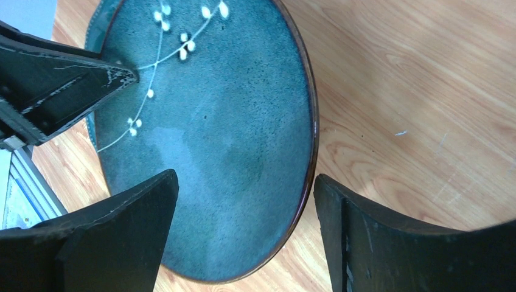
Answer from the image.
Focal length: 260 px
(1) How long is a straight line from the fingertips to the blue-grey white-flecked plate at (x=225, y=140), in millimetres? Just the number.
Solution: 37
